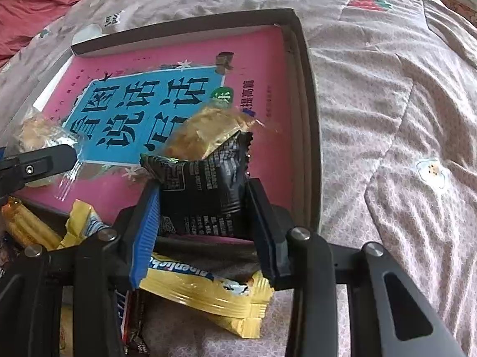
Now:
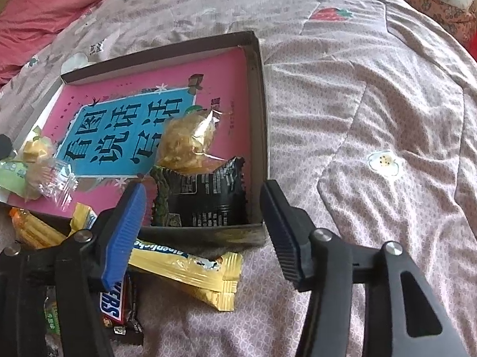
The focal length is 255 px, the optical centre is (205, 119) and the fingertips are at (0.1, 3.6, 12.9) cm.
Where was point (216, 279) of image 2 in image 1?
[244, 305]
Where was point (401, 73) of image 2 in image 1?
[447, 75]
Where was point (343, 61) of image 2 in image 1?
[388, 53]
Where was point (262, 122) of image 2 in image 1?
[305, 113]
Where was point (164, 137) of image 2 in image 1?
[185, 122]
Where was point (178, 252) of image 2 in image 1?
[202, 273]
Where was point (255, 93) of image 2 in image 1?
[293, 79]
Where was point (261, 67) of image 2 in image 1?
[303, 48]
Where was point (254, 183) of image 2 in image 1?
[295, 185]
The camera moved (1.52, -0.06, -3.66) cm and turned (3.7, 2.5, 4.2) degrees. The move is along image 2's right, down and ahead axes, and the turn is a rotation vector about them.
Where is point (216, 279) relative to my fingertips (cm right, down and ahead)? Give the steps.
In image 1: (244, 305)
Lens distortion: too large to triangulate
Depth ≈ 13.0 cm
Right of the camera ≈ 0.7 cm
Down from the camera ≈ 9.5 cm
Offset = (right, down, depth) − fingertips = (0.7, 9.5, 13.0) − (0.1, 3.6, 12.9) = (0.6, 5.9, 0.1) cm
Between the fingers? no
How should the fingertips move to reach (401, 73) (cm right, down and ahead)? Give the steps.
In image 1: (447, 75)
Lens distortion: too large to triangulate
Depth ≈ 21.0 cm
Right of the camera ≈ 21.2 cm
Down from the camera ≈ -5.0 cm
Offset = (right, down, depth) − fingertips = (21.2, -5.0, 21.0) − (0.1, 3.6, 12.9) = (21.1, -8.6, 8.1) cm
Between the fingers? no
